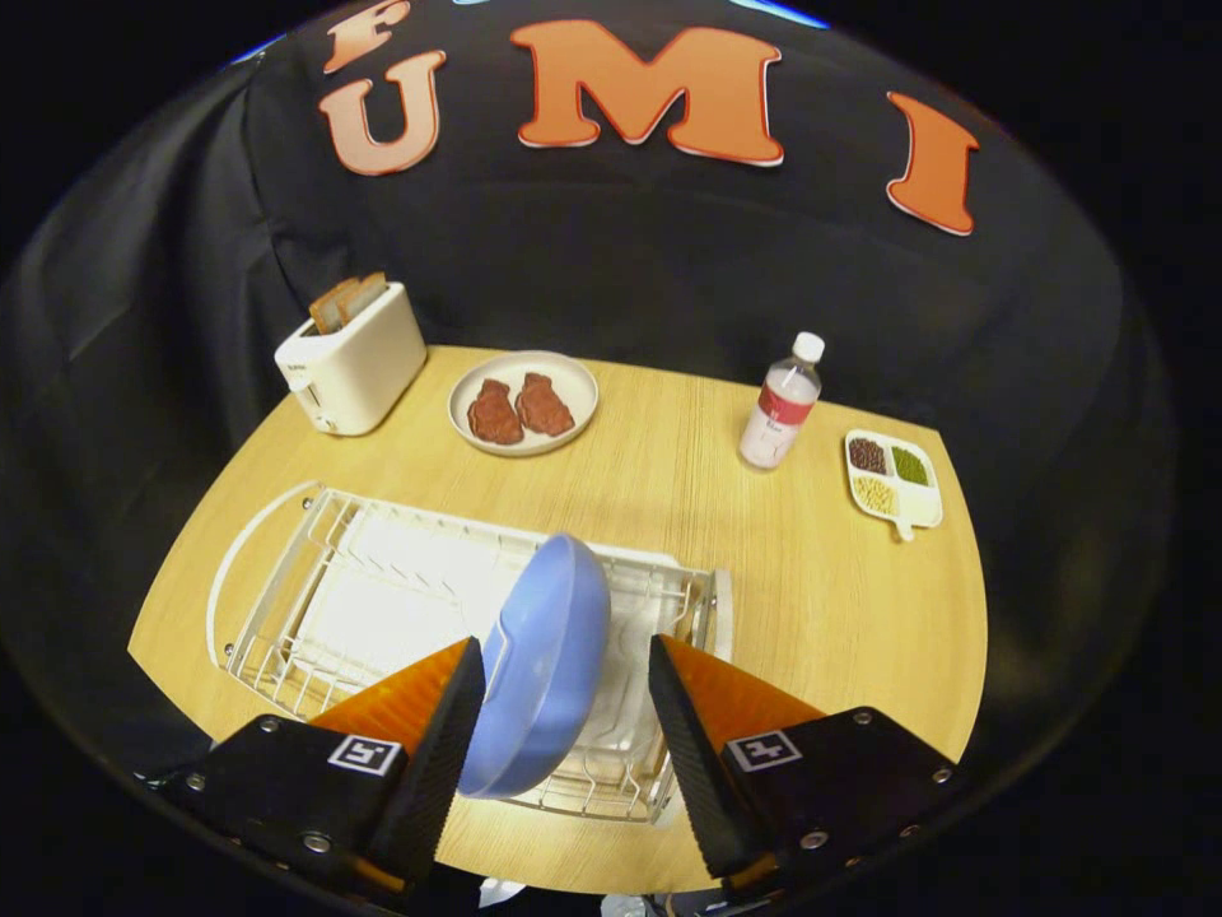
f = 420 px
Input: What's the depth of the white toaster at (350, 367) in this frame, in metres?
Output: around 0.449 m
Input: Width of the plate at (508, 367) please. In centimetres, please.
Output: around 19.6 cm
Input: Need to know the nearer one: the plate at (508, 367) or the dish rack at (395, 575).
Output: the dish rack
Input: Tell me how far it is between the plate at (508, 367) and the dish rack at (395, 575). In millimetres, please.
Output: around 365 mm
